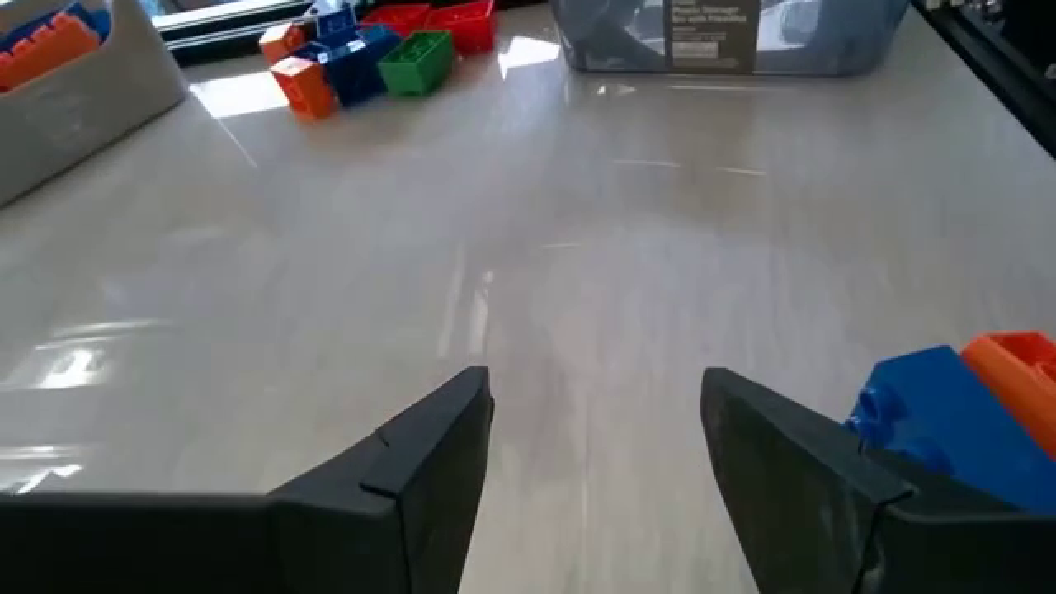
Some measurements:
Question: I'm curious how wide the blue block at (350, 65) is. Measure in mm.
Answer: Approximately 33 mm.

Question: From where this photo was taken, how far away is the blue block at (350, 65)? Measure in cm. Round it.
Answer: 35 cm or so.

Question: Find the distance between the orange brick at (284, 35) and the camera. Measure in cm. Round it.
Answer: 40 cm.

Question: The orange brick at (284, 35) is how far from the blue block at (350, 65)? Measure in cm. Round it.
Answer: Roughly 9 cm in a straight line.

